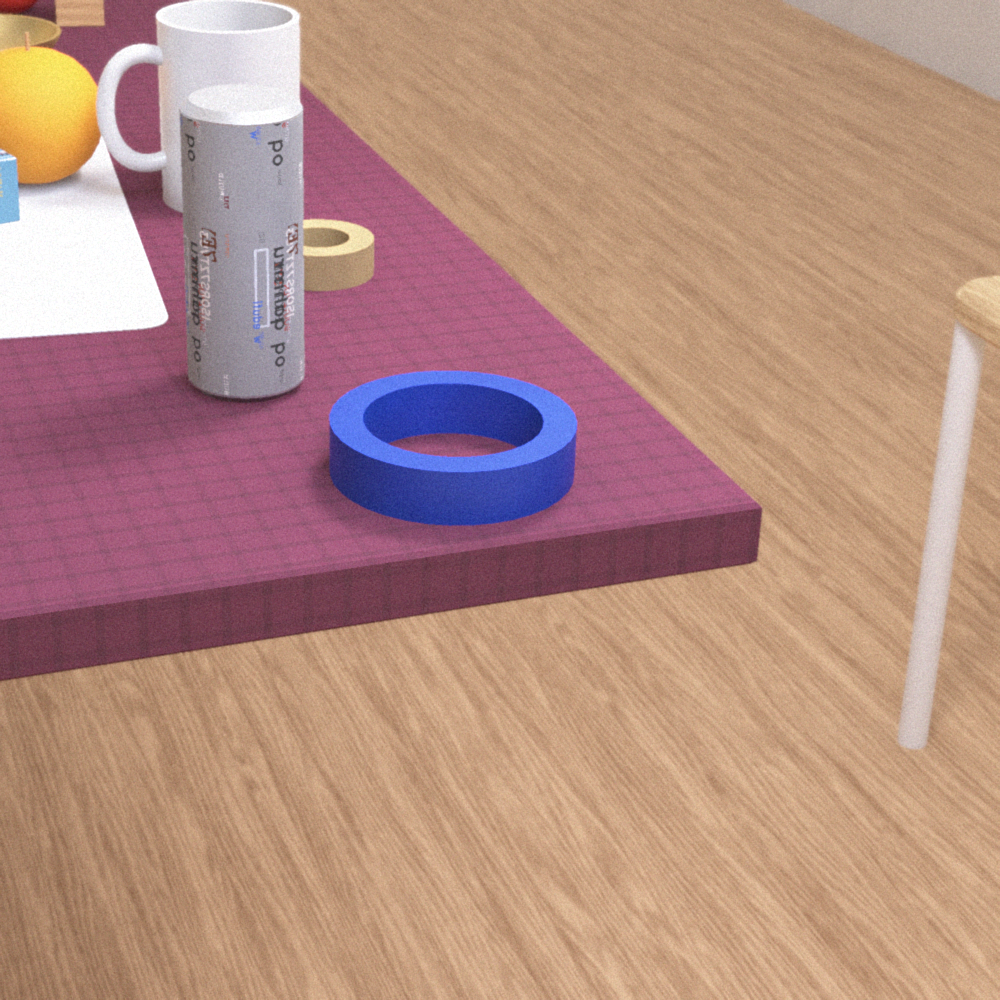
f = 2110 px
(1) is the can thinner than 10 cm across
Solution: Yes
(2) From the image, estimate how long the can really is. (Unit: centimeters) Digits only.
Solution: 14.0
